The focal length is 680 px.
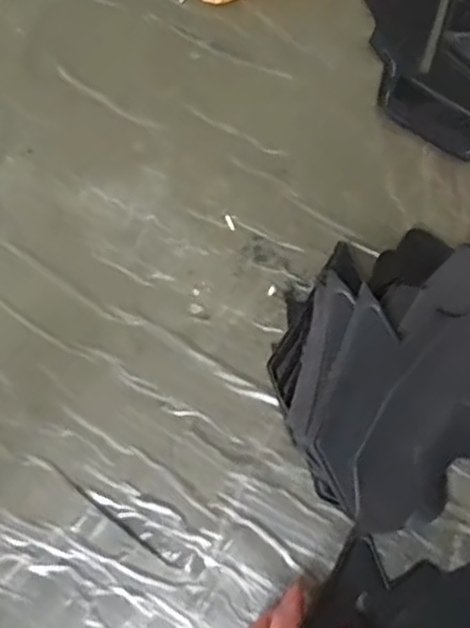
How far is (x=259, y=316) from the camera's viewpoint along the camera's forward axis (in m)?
0.531

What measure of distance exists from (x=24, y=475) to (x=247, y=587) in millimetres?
175

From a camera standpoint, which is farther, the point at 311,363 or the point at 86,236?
the point at 86,236

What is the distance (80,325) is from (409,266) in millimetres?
256

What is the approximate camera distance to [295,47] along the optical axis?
56.1 centimetres

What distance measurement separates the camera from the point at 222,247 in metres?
0.544

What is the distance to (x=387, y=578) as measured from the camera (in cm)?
48.5

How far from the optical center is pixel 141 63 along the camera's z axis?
58.0 cm

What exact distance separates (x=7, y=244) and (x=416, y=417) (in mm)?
343

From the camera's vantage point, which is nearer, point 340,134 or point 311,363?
point 311,363

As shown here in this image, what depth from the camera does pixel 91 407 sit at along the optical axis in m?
0.535

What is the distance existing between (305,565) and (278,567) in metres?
0.018

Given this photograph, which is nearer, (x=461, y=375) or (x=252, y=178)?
(x=461, y=375)

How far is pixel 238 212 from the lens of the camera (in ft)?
1.803

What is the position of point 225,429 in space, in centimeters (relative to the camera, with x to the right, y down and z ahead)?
(-0.3, 7.9, 51.9)

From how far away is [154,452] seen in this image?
52.3 cm

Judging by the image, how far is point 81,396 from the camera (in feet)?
1.763

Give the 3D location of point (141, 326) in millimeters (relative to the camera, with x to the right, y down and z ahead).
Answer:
(-68, 6, 542)

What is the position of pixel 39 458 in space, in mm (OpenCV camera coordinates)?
(-134, 96, 533)

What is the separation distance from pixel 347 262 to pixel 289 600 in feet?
0.721

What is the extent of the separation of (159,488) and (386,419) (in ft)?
0.549
